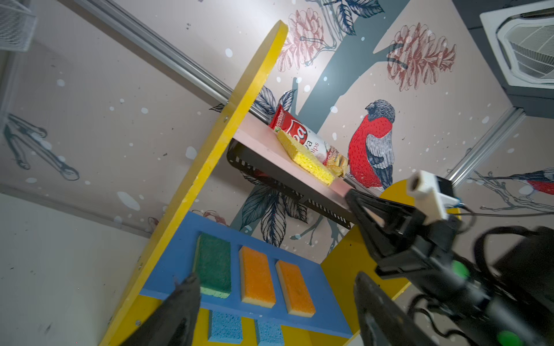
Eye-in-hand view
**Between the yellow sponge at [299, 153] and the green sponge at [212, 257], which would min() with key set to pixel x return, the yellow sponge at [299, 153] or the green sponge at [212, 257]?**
The green sponge.

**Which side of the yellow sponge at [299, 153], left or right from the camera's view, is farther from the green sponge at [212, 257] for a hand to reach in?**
Right.

